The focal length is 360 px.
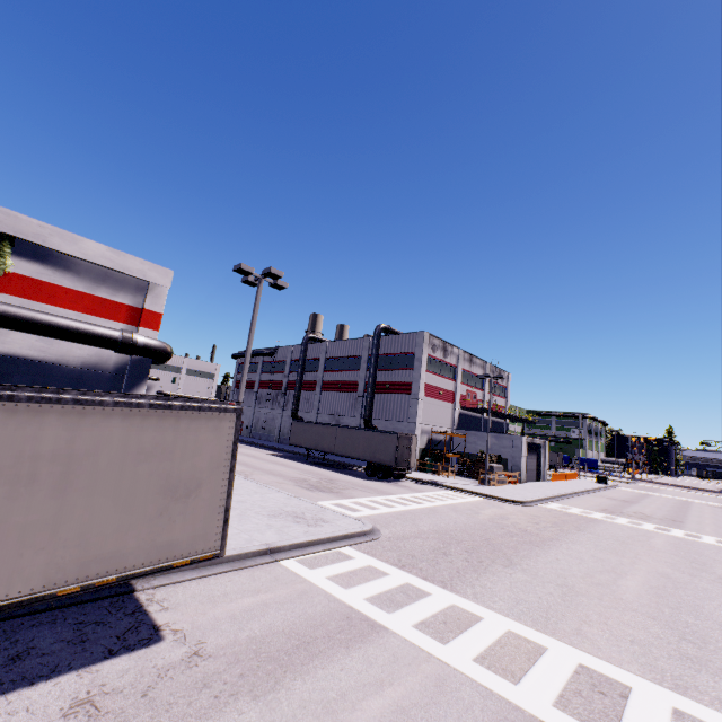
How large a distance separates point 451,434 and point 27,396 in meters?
38.4

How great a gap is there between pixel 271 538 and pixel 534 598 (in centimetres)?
786

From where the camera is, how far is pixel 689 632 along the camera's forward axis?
29.9 ft

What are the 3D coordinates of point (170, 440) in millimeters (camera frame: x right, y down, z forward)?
(-3215, 1345, 6105)

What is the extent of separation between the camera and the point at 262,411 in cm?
5819

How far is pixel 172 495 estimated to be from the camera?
20.0 feet

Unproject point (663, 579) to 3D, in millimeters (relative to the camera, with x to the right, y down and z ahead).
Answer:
(10954, 7894, 13055)

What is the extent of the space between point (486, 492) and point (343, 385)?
76.5 feet

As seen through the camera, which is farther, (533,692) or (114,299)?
(114,299)

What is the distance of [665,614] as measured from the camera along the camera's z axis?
32.9ft

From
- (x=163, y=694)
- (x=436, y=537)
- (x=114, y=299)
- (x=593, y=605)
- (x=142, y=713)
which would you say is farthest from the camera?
(x=114, y=299)

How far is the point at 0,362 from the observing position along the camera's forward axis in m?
14.9

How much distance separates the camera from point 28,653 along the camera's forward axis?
5.64 metres

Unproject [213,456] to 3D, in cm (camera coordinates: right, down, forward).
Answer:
(-270, 175, 663)

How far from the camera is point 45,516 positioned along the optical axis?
4914 millimetres

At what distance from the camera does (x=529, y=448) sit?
40969 millimetres

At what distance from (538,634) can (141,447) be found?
30.1 ft

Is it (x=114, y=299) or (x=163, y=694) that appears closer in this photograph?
(x=163, y=694)

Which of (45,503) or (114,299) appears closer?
(45,503)

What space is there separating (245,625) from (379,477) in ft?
77.4

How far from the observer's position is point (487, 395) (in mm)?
51312

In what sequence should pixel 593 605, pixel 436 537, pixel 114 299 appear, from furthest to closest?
pixel 114 299, pixel 436 537, pixel 593 605

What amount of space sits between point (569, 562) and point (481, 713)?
10389 millimetres
